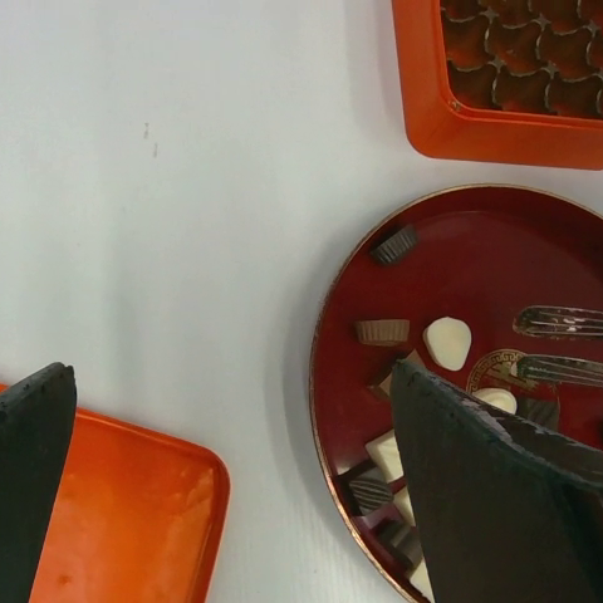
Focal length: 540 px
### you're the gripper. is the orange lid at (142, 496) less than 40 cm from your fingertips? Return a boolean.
true

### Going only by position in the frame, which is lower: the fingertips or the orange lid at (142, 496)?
the orange lid at (142, 496)

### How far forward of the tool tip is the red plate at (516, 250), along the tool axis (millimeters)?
203 mm

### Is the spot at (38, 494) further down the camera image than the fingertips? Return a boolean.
true

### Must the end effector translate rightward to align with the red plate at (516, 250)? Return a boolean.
true

